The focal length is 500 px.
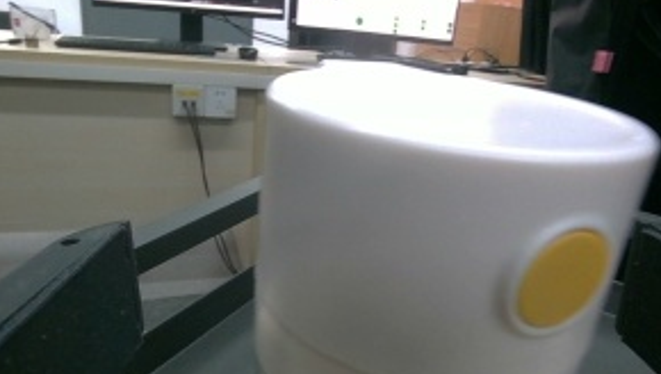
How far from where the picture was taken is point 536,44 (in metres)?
1.706

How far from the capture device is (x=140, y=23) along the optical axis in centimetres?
201.9

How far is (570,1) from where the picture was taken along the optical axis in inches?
52.69

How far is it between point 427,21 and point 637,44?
681mm

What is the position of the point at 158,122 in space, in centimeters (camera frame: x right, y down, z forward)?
(-47.1, -17.7, 136.2)

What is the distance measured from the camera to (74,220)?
4.541 feet

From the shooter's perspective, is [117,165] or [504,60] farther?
[504,60]

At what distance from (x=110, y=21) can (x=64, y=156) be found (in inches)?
36.14

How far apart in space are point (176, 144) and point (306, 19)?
648 millimetres

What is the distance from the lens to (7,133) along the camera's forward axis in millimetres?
1262

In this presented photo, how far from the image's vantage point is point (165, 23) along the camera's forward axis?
2027 mm

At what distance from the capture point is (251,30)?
1836 mm

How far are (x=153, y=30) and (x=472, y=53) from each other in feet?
4.228

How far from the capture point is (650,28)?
1.304m

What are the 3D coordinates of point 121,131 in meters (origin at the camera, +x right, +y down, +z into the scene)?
(-0.564, -0.150, 1.341)

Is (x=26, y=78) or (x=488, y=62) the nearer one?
(x=26, y=78)
